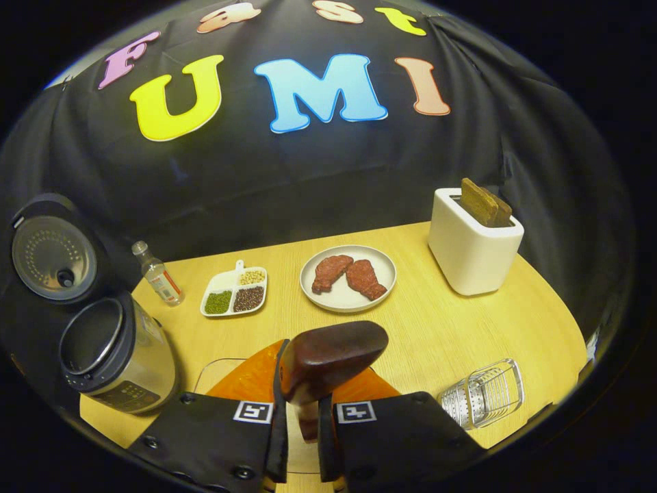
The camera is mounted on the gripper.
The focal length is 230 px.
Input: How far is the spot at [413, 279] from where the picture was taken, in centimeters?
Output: 45.1 centimeters
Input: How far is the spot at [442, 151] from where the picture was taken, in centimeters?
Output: 67.6 centimeters
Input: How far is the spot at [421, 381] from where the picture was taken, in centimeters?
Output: 24.8 centimeters
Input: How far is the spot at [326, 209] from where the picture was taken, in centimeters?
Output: 70.6 centimeters
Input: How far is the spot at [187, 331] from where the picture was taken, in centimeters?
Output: 37.0 centimeters
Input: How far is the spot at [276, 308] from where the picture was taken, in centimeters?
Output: 42.3 centimeters
